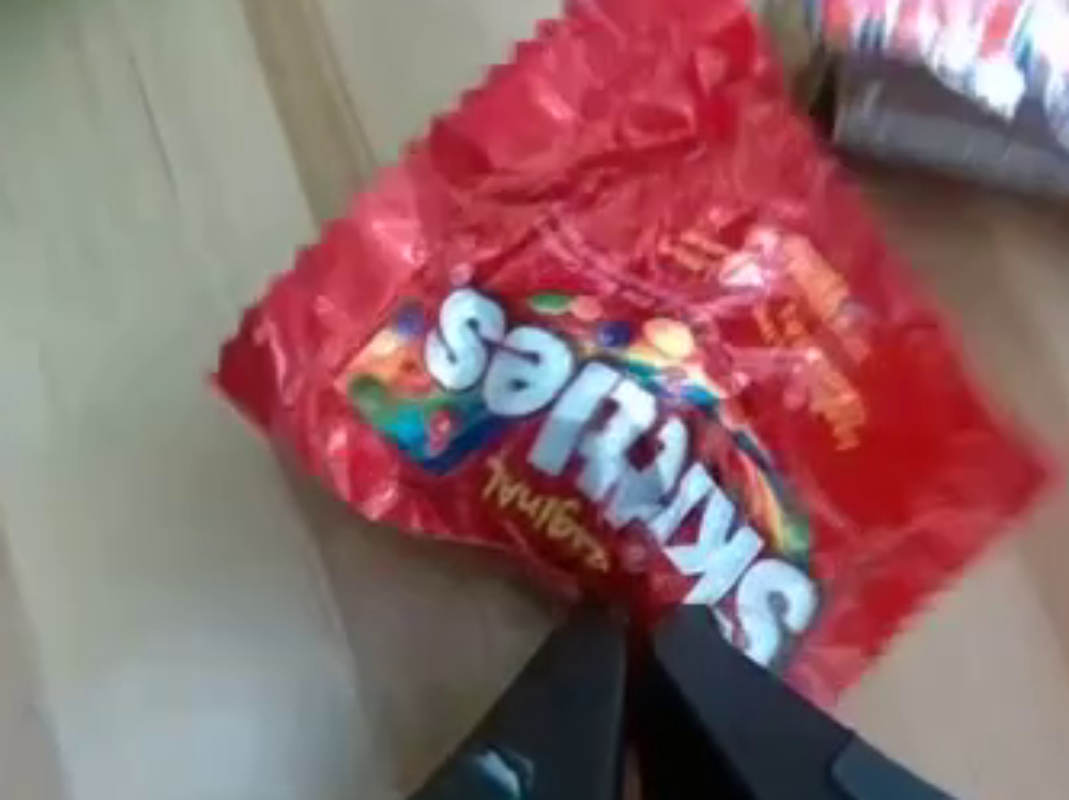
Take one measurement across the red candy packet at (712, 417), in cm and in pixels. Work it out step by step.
Real size ≈ 7.5 cm
Edge pixels: (433, 129), (907, 618)
Size in the image = √((907 − 433)² + (618 − 129)²) = 681 px
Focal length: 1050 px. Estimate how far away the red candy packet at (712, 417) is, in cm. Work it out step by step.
Depth = focal length × real size / size in the image = 1050 × 7.5 / 681 = 11.6 cm
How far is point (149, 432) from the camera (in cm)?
12.2
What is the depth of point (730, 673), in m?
0.09
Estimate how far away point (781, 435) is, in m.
0.11
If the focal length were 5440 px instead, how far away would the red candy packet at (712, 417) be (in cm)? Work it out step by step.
Depth = focal length × real size / size in the image = 5440 × 7.5 / 681 = 59.9 cm
